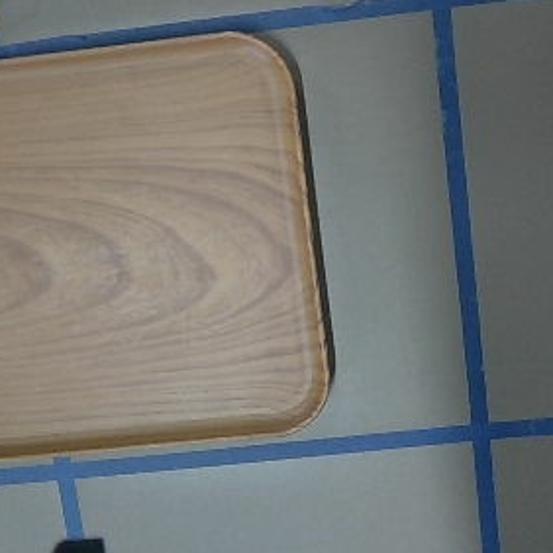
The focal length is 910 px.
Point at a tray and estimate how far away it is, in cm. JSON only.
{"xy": [50, 251], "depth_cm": 50.6}
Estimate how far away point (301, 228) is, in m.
0.497
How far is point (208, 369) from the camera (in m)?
0.514
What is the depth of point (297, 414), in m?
0.515
